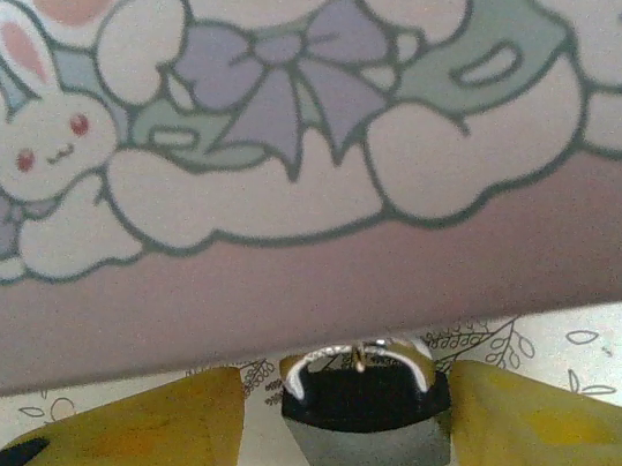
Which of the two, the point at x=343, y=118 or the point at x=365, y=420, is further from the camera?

The point at x=365, y=420.

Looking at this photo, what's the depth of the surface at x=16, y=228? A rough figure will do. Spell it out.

Two inches.

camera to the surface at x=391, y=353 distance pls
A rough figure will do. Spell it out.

Three inches.

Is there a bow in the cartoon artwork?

Yes, there is a purple bow in the artwork.

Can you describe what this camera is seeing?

A pink surface printed with cartoon white bunnies and a purple bow fills most of the view. Below it is a pale surface with a leafy line pattern, along with a small dark object that has a shiny silver curved band. Two yellow gripper fingers reach in from the bottom corners.

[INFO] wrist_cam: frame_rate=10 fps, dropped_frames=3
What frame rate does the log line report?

The log line reports a frame rate of 10 fps.

